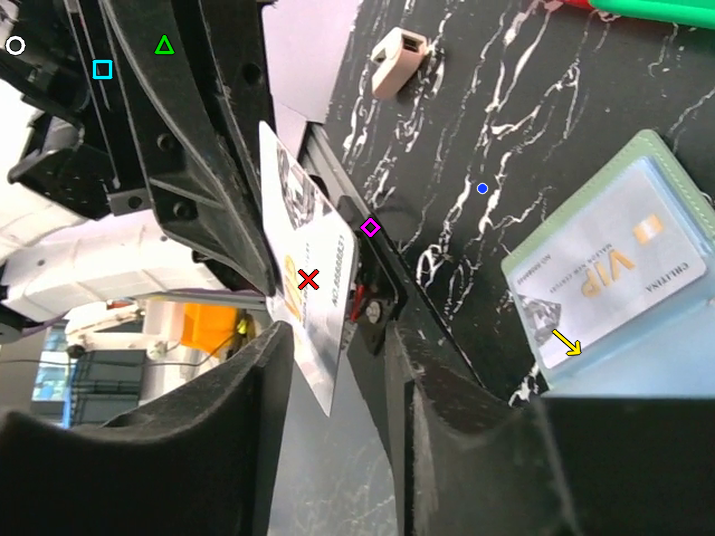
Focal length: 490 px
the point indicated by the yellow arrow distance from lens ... 21.6 cm
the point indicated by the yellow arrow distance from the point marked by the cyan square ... 22.7 cm
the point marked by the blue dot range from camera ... 31.7 cm
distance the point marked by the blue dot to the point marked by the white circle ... 26.4 cm
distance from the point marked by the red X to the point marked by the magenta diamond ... 33.9 cm
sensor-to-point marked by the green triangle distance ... 16.8 cm
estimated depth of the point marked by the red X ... 14.0 cm
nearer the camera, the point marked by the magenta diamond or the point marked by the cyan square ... the point marked by the cyan square
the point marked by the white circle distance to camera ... 22.6 cm
